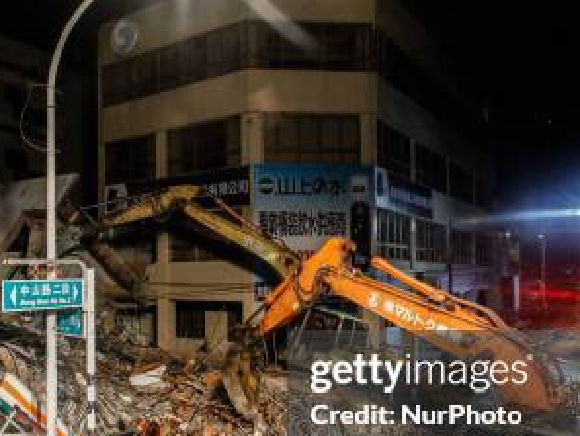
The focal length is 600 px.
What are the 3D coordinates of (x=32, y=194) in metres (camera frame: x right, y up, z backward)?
(-8.54, 0.81, -18.92)

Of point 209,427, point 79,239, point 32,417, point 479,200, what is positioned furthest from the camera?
point 479,200

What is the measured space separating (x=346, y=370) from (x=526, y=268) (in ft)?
207

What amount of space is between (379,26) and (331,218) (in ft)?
24.7

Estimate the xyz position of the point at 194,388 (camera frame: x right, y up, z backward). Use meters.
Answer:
(-2.27, -4.02, -13.87)

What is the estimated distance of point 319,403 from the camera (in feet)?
45.9

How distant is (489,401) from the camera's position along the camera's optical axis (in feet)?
35.6

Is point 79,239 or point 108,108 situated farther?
point 108,108

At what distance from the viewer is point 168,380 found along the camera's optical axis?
46.8 feet

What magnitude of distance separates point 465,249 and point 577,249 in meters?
46.7

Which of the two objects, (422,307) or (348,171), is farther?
(348,171)

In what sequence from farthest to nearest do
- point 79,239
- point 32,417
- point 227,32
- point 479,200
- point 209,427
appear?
point 479,200, point 227,32, point 79,239, point 209,427, point 32,417

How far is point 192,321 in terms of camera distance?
72.5ft

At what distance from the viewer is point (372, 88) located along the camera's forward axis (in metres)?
22.9

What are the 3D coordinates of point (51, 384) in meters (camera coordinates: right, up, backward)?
(-3.61, -2.52, -8.56)

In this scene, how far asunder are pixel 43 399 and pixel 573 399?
867cm

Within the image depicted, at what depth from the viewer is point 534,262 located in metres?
76.4

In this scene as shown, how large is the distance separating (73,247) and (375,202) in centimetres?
1075

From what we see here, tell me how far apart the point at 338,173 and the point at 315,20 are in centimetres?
570

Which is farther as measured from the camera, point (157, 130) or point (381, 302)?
point (157, 130)

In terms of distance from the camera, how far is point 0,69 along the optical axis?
30.0 metres

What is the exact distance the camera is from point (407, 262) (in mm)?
25570

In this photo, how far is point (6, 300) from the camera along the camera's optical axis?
314 inches
